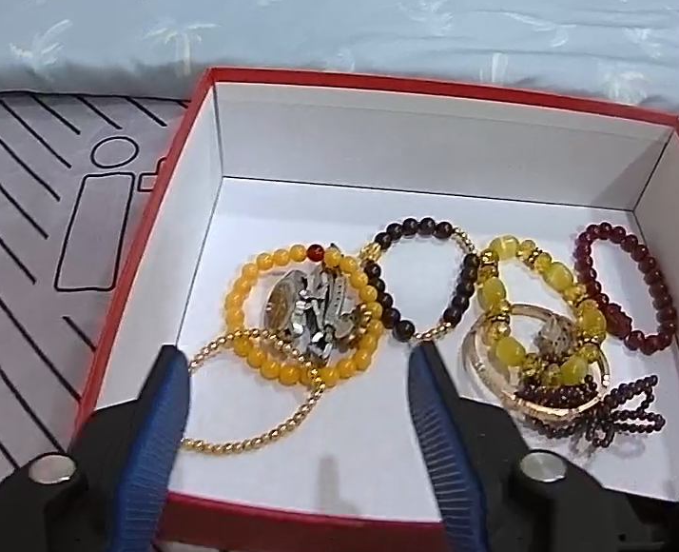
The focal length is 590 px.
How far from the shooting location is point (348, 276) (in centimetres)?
24.0

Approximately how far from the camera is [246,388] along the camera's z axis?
21.7 cm

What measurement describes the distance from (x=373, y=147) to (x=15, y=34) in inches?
9.31

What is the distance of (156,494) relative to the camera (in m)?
0.09

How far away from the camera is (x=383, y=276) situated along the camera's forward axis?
0.25 m

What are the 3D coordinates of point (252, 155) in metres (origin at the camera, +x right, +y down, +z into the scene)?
(-0.042, -0.058, 0.275)

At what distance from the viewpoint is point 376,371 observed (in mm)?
226

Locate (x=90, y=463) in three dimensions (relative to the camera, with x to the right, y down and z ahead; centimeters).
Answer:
(-3.7, 3.0, 8.1)

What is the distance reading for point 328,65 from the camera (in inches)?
11.67

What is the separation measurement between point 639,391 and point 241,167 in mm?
208

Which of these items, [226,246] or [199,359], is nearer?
[199,359]

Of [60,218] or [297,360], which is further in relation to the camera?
[60,218]

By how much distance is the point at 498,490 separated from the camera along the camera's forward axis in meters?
0.08

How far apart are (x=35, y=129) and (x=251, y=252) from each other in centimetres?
16.0

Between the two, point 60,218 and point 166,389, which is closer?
point 166,389

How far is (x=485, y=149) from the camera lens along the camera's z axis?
266 millimetres

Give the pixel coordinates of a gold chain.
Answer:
[265,423]
